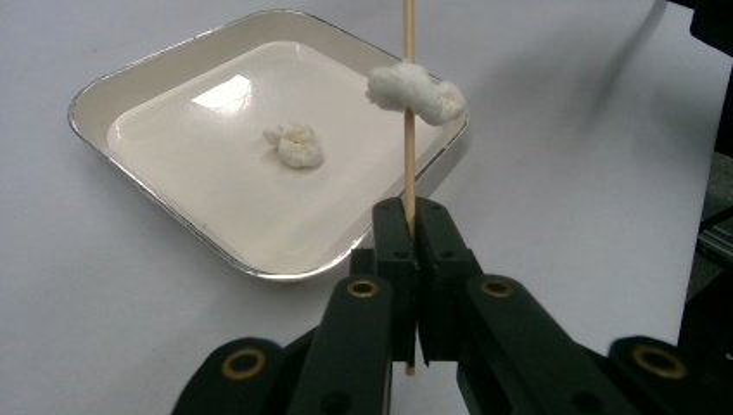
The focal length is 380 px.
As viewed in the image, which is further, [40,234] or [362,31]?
[362,31]

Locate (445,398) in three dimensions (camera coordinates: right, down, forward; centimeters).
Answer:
(2.7, 6.6, 12.9)

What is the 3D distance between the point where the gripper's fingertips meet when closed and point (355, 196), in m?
0.065

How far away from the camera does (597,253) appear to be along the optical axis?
175 millimetres

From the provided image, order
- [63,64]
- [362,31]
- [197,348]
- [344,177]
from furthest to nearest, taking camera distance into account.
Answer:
[362,31] > [63,64] > [344,177] > [197,348]

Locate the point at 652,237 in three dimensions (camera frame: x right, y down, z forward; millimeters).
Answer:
(142, 15, 185)

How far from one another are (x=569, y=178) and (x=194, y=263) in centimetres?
19.1

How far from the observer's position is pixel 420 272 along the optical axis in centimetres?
8.0

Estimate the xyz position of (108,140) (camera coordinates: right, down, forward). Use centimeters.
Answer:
(-12.2, -3.2, 17.6)

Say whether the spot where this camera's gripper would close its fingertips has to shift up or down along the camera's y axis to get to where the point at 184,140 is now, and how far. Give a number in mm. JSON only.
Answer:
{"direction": "up", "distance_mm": 40}

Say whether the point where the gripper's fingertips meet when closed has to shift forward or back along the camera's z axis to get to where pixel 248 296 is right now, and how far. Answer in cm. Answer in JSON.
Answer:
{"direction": "forward", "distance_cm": 2.9}

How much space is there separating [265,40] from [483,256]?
0.189 meters

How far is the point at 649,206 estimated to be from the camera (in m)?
0.197

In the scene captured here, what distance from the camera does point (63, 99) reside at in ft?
0.634

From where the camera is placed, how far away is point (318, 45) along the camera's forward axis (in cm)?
24.1

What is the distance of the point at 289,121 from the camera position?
20.0cm

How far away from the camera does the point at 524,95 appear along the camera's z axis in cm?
24.6

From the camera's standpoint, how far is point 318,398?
0.047 m

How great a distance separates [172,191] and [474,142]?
0.515ft

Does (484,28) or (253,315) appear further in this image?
(484,28)

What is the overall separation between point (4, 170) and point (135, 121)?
0.182ft

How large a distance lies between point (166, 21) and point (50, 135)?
0.115 m

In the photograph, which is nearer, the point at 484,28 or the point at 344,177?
the point at 344,177

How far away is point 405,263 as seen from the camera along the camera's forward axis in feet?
0.241

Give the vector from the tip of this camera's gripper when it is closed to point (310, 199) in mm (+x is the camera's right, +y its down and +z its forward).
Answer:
(-35, -11, 58)

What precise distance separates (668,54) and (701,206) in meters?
0.174

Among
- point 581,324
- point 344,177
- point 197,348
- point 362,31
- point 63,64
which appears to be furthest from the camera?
point 362,31
